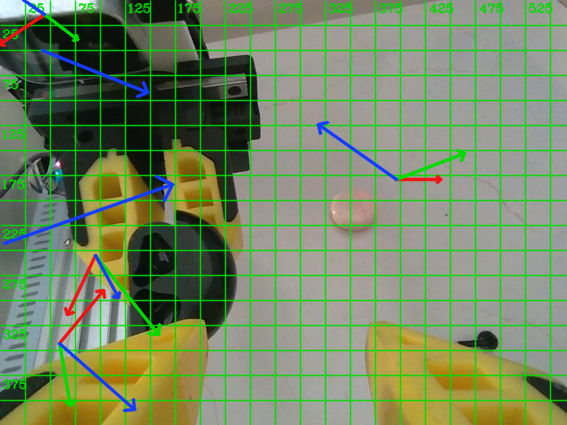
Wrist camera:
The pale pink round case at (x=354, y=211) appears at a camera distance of 37 centimeters.
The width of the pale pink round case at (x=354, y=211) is 5 centimeters.
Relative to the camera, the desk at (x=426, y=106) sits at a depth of 47 centimeters.
